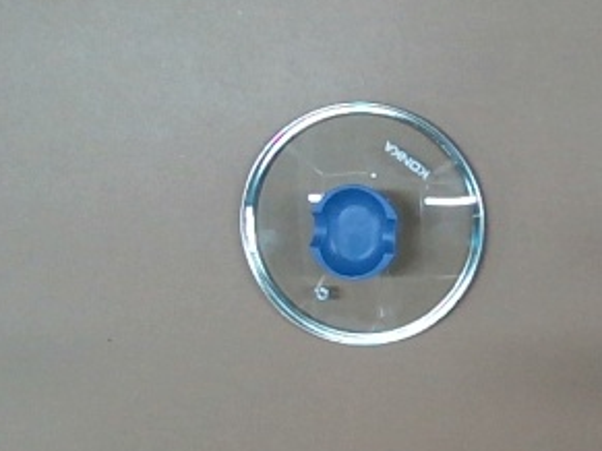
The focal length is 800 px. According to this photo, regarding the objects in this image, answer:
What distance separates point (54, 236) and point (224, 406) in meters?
0.175

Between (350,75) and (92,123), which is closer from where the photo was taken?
(350,75)

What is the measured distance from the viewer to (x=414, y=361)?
22.76 inches

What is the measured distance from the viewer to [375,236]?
0.523 m

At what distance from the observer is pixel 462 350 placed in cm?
57.0

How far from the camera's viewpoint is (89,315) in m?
0.626

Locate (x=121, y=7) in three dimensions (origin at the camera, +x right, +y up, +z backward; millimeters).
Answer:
(-120, 149, -597)

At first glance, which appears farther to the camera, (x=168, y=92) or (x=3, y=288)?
(x=3, y=288)

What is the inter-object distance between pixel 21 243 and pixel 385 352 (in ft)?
0.914

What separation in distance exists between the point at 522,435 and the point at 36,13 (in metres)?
0.458

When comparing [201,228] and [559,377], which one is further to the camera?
[201,228]

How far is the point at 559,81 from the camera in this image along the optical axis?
53.9 centimetres

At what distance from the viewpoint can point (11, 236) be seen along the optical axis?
24.88 inches

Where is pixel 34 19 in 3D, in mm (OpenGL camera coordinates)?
(-181, 141, -611)

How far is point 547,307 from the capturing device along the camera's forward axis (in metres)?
0.554

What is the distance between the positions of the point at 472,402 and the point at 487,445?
1.40 inches

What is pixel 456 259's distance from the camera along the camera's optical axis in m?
0.564

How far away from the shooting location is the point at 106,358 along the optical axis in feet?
2.057

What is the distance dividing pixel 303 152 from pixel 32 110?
0.196 m

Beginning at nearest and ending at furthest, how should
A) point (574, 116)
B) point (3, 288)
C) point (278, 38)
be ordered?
point (574, 116)
point (278, 38)
point (3, 288)

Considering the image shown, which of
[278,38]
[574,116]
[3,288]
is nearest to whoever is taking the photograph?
[574,116]

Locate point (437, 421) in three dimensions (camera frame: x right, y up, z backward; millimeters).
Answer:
(101, -145, -579)

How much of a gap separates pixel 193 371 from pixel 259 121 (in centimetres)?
19.1
